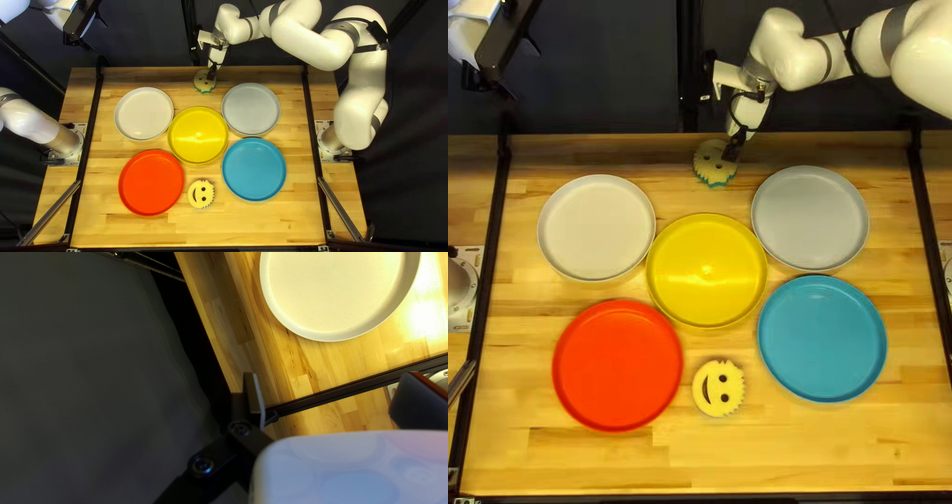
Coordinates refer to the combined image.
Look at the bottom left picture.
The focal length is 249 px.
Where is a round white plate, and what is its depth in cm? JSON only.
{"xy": [331, 294], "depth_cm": 43.2}
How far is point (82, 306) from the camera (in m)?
0.412
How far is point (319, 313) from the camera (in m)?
0.443
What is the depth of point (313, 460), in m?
0.071
